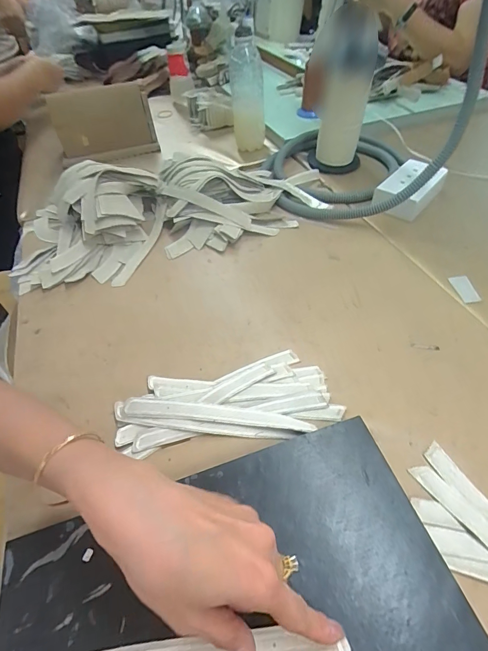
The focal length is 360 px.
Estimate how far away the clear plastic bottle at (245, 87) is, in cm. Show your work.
Opposite edges: (243, 36), (251, 152)
Actual span ≈ 22.5 cm
Apparent span = √((251 − 243)² + (152 − 36)²) = 116 px
Depth = focal length × actual span / apparent span = 360 × 22.5 / 116 = 69.8 cm
